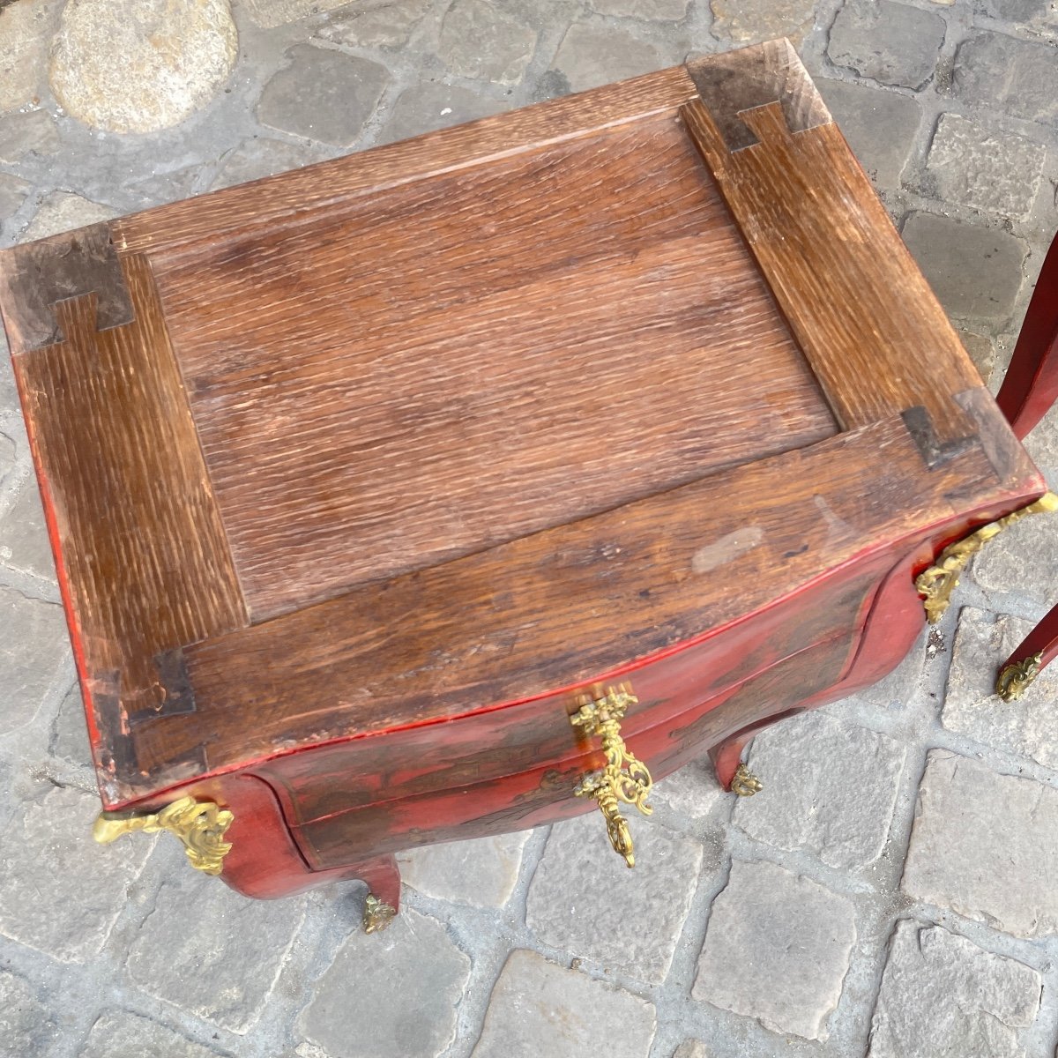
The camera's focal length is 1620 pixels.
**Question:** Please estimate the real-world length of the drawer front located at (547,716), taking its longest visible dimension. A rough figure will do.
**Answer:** about 30 cm

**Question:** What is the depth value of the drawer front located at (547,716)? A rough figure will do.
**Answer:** about 76 cm

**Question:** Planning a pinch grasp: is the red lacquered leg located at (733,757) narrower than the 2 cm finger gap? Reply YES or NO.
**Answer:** NO

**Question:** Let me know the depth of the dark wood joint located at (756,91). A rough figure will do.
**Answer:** about 88 cm

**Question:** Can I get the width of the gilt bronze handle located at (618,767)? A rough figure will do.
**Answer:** about 3 cm

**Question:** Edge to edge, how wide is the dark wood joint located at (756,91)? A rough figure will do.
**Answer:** about 7 cm

